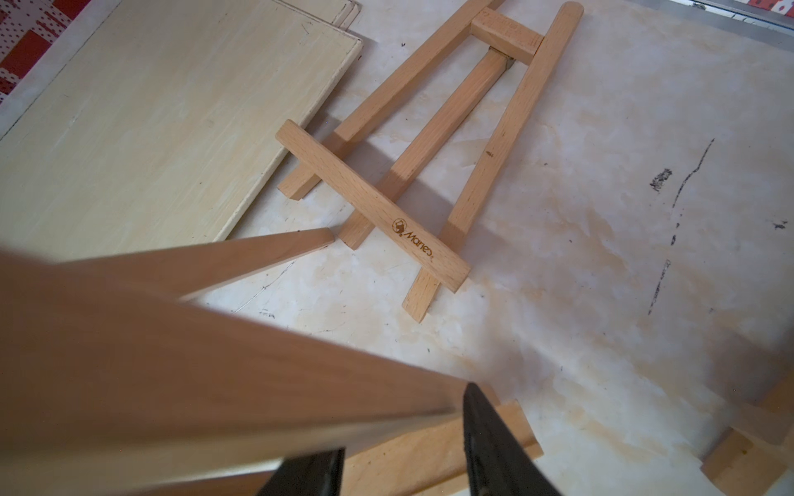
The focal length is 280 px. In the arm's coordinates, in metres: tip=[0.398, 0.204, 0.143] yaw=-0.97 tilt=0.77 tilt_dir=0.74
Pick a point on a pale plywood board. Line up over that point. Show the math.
Pale plywood board: at (142, 153)
Spot straight below the gripper: (422, 364)
Gap right in the picture: about -0.296 m
Gap up in the picture: about 0.191 m
Picture right, in the arm's axes = (cos(yaw), sin(yaw)) = (cos(-0.97), sin(-0.97)) = (0.565, -0.825)
Picture up, in the arm's axes = (-sin(yaw), cos(yaw)) = (0.825, 0.565)
Move = gap right * picture right + gap up * picture up = -0.296 * (0.565, -0.825) + 0.191 * (0.825, 0.565) = (-0.010, 0.352) m
Target = tip + move = (0.398, 0.204) + (-0.010, 0.352) = (0.388, 0.556) m
Distance to move = sqrt((-0.010)^2 + 0.352^2) = 0.352 m
Lined up already (within 0.02 m)? 0.352 >= 0.02, so no
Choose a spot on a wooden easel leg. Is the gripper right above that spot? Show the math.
Wooden easel leg: at (517, 114)
Spot straight below the gripper: (422, 364)
Gap right in the picture: about 0.081 m
Gap up in the picture: about 0.180 m
Picture right, in the arm's axes = (cos(yaw), sin(yaw)) = (cos(-0.97), sin(-0.97)) = (0.565, -0.825)
Picture up, in the arm's axes = (-sin(yaw), cos(yaw)) = (0.825, 0.565)
Move = gap right * picture right + gap up * picture up = 0.081 * (0.565, -0.825) + 0.180 * (0.825, 0.565) = (0.194, 0.035) m
Target = tip + move = (0.398, 0.204) + (0.194, 0.035) = (0.592, 0.239) m
Distance to move = sqrt(0.194^2 + 0.035^2) = 0.197 m
Lined up (within 0.02 m)? 0.197 >= 0.02, so no
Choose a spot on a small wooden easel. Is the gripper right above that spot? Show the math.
Small wooden easel: at (514, 42)
Spot straight below the gripper: (422, 364)
Gap right in the picture: about 0.084 m
Gap up in the picture: about 0.245 m
Picture right, in the arm's axes = (cos(yaw), sin(yaw)) = (cos(-0.97), sin(-0.97)) = (0.565, -0.825)
Picture up, in the arm's axes = (-sin(yaw), cos(yaw)) = (0.825, 0.565)
Move = gap right * picture right + gap up * picture up = 0.084 * (0.565, -0.825) + 0.245 * (0.825, 0.565) = (0.250, 0.069) m
Target = tip + move = (0.398, 0.204) + (0.250, 0.069) = (0.648, 0.273) m
Distance to move = sqrt(0.250^2 + 0.069^2) = 0.259 m
Lined up (within 0.02 m)? 0.259 >= 0.02, so no
